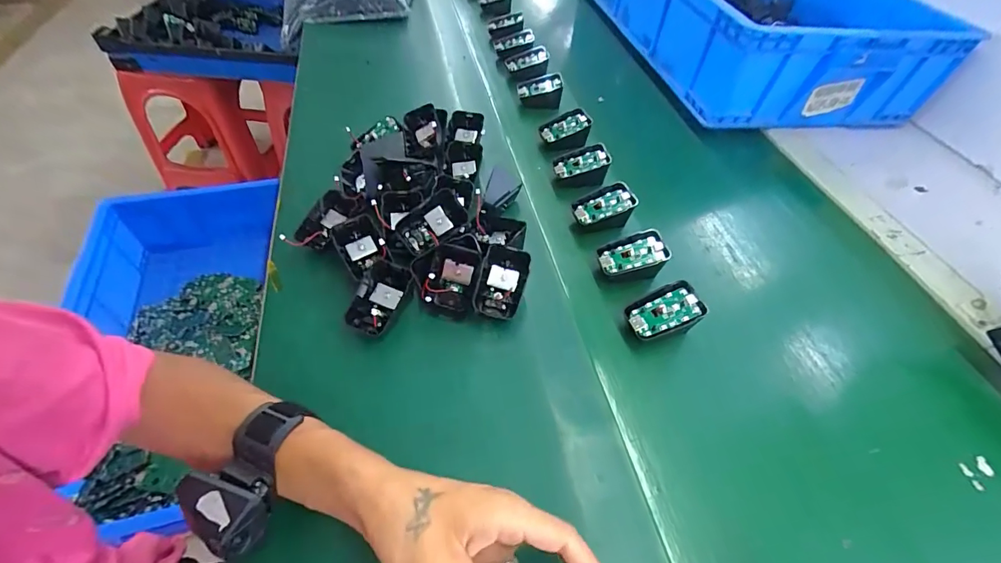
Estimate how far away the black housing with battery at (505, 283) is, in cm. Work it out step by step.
Endpoints: (510, 247), (493, 318)
Real size ≈ 7.0 cm
Apparent size = √((510 − 493)² + (318 − 247)²) = 73 px
Focal length ≈ 440 px
Distance from the camera = focal length × real size ÷ apparent size = 440 × 7.0 ÷ 73 = 42.2 cm
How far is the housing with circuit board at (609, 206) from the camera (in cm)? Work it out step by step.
Endpoints: (575, 221), (637, 197)
Real size ≈ 7.7 cm
Apparent size = √((637 − 575)² + (221 − 197)²) = 66 px
Distance from the camera = focal length × real size ÷ apparent size = 440 × 7.7 ÷ 66 = 51.3 cm
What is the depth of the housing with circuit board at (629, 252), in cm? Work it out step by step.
Endpoints: (600, 272), (667, 247)
Real size ≈ 7.7 cm
Apparent size = √((667 − 600)² + (272 − 247)²) = 72 px
Distance from the camera = focal length × real size ÷ apparent size = 440 × 7.7 ÷ 72 = 47.1 cm
